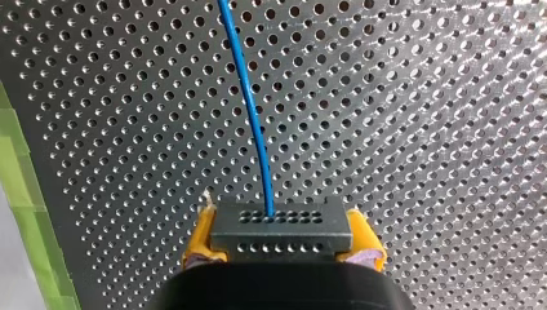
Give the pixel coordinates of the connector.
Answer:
(280, 224)

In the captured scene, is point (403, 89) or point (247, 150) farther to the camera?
point (247, 150)

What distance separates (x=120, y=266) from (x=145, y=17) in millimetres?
277

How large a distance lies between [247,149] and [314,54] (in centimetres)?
10.8

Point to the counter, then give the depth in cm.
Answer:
[418, 129], 36.0 cm

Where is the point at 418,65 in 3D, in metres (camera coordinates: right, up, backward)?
(0.123, 0.086, -0.335)

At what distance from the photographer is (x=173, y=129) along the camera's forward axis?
1.221 feet

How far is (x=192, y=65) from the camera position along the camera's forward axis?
344 millimetres

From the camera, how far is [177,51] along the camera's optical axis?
13.39 inches

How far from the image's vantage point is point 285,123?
1.192 feet

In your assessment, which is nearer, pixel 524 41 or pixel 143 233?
pixel 524 41

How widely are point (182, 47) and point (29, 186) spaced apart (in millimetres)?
226

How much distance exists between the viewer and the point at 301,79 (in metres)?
0.345

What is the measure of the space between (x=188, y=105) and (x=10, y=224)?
0.835ft

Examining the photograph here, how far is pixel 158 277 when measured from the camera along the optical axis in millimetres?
453

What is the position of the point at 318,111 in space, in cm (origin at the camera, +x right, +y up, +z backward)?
(3.9, 5.0, -35.7)

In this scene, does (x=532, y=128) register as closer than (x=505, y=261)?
Yes

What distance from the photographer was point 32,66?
35.4 cm

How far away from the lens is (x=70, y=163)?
397 mm
